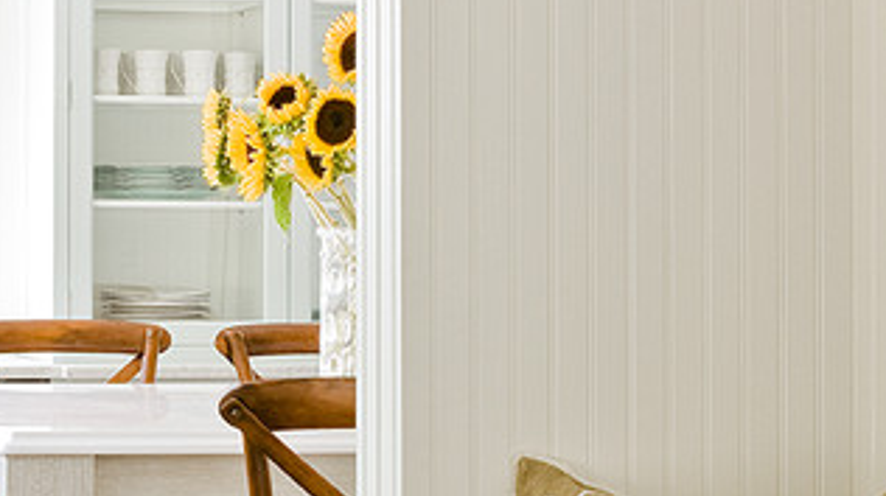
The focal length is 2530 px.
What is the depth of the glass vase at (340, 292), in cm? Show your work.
Edge pixels: (337, 227), (339, 377)
Real span: about 25.1 cm
Apparent span = sqrt((339 - 337)^2 + (377 - 227)^2) = 150 px
Depth = focal length * real span / apparent span = 2530 * 25.1 / 150 = 423.4 cm
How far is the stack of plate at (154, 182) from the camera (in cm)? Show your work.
Edge pixels: (92, 190), (215, 191)
Real span: about 31.1 cm
Apparent span = sqrt((215 - 92)^2 + (191 - 190)^2) = 123 px
Depth = focal length * real span / apparent span = 2530 * 31.1 / 123 = 639.7 cm
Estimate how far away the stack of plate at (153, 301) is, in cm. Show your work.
Edge pixels: (94, 299), (211, 309)
Real span: about 29.5 cm
Apparent span = sqrt((211 - 94)^2 + (309 - 299)^2) = 117 px
Depth = focal length * real span / apparent span = 2530 * 29.5 / 117 = 637.9 cm
